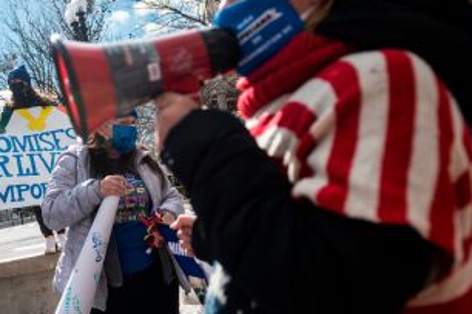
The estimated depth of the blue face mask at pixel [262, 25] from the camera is 1052 millimetres.
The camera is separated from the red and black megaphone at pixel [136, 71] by 1029 millimetres.
